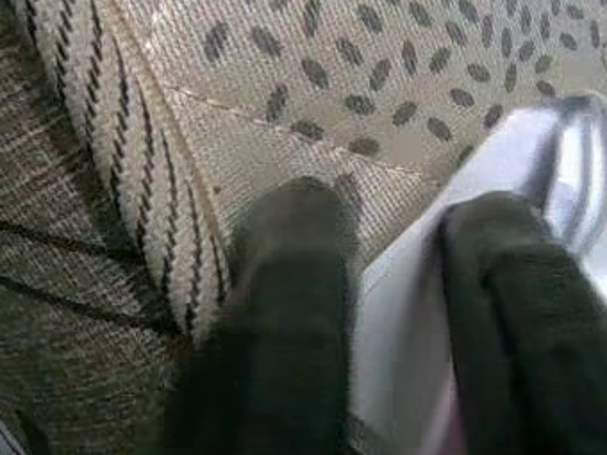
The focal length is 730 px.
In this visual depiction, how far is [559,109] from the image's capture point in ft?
0.406

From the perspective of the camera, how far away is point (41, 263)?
9.0 cm

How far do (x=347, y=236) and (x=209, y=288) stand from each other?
0.062 ft

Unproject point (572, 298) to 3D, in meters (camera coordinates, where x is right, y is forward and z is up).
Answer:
(0.026, 0.070, -0.007)

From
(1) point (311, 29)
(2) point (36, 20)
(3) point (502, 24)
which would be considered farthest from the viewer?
(3) point (502, 24)

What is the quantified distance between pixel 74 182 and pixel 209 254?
0.018 m

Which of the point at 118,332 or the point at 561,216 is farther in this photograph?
the point at 561,216

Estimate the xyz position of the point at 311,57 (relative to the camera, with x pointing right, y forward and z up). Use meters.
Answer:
(0.001, 0.097, 0.023)

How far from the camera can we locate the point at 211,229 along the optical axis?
8.8cm

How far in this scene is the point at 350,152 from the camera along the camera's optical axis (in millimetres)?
101

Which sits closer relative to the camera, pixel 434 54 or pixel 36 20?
pixel 36 20

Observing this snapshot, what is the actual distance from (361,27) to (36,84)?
0.148 feet

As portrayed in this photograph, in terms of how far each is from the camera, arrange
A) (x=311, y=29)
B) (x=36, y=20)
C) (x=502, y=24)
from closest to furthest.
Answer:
(x=36, y=20)
(x=311, y=29)
(x=502, y=24)

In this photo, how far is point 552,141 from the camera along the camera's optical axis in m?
0.119

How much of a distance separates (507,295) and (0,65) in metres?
0.060

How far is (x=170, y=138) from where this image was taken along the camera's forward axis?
0.276 ft

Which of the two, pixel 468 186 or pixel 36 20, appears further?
pixel 468 186

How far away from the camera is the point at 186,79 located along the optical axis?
0.087 m

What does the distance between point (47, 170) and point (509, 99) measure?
0.073m

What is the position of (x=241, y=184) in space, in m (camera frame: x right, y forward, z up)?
(-0.008, 0.092, 0.005)

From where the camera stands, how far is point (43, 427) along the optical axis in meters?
0.109

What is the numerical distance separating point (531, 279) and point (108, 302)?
5.0cm

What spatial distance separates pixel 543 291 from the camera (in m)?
0.073
